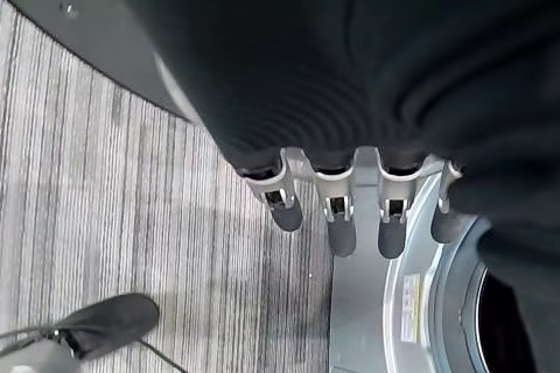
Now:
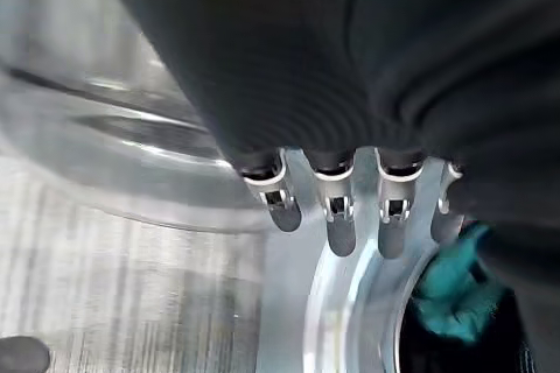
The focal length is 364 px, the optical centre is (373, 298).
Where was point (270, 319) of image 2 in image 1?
[342, 280]
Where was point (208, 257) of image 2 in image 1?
hidden
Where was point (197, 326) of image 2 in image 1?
[279, 286]
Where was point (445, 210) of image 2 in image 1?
on the gripper
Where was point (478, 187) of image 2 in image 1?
on the gripper
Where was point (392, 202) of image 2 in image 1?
on the gripper
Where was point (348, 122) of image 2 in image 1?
on the gripper
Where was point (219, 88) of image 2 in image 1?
on the gripper
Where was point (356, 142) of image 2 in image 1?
on the gripper
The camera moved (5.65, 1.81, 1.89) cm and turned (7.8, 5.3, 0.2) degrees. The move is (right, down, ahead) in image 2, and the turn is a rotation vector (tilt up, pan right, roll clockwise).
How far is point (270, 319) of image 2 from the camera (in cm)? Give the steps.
Match in image 1: (342, 280)
Lens distortion: small
With the camera's turn undone = (342, 280) rotated by (-7.8, -5.3, -0.2) degrees = (308, 330)
Parallax in x = 308 - 270 = 38 px
Pixels from centre = 308 - 373 = -65 px
Depth = (focal length × move right - pixels from centre × move ahead) / parallax = (364 × 5.65 - (-65) × 1.89) / 38 = (2056.6 - (-122.85)) / 38 = 2179.45 / 38 = 57.4 cm
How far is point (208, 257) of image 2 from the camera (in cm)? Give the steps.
Match in image 1: hidden, so can't triangulate
Depth by eye ≈ 55.2 cm
